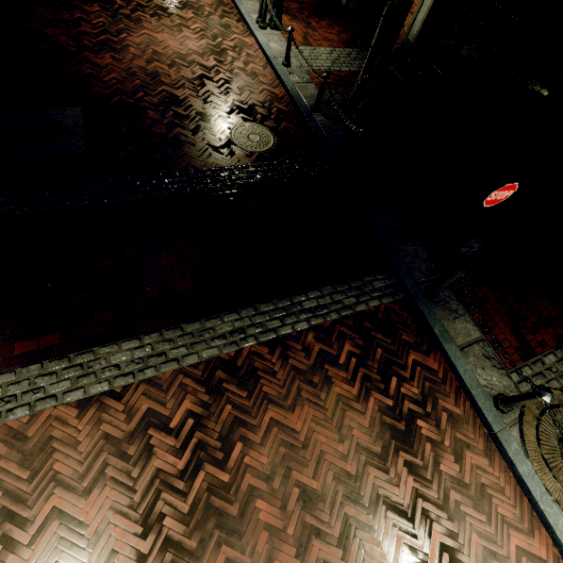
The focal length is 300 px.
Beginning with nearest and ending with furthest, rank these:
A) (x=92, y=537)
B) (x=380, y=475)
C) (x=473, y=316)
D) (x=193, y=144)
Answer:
(x=92, y=537) < (x=380, y=475) < (x=473, y=316) < (x=193, y=144)

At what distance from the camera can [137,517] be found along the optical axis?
11.1ft

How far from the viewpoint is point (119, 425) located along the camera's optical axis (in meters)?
3.75

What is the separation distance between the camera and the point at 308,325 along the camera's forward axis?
4843mm

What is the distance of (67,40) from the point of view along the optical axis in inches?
286

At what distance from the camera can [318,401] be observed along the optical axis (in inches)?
170

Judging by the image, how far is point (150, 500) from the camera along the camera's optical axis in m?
3.46

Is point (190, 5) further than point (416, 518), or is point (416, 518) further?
point (190, 5)

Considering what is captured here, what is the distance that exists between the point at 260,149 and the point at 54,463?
6.28 m

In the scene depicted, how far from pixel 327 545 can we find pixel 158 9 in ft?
42.2

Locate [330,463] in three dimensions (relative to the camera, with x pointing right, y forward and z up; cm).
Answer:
(65, 397, -239)

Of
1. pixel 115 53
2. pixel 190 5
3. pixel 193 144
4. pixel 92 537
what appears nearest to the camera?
pixel 92 537

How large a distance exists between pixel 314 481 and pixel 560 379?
4590mm

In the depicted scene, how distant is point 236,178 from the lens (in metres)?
6.10

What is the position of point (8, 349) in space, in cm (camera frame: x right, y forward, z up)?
(-348, 392, -87)

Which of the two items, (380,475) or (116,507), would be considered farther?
(380,475)

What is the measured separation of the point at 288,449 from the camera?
3.96 meters

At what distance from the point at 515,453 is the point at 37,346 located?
6769mm

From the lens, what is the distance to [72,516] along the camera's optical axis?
329 cm

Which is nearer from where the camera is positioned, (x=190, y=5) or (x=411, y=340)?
(x=411, y=340)

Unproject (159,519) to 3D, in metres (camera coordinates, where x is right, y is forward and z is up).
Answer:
(-1.35, 3.40, -2.65)

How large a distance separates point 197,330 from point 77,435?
5.97 feet

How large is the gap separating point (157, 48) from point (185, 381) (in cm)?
846
